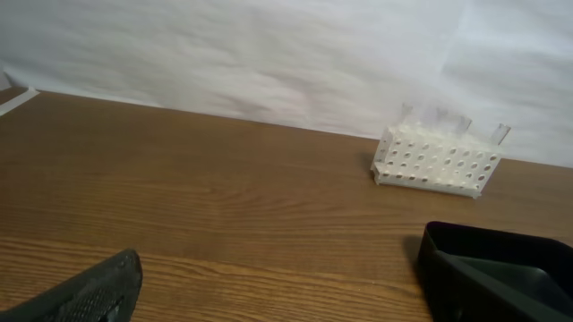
What's the spacing between the jaw tips and the white perforated plastic test-tube rack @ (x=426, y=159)? Report lengths in mm. No need to be exact.

The distance separating the white perforated plastic test-tube rack from the fingertips is 432 millimeters.

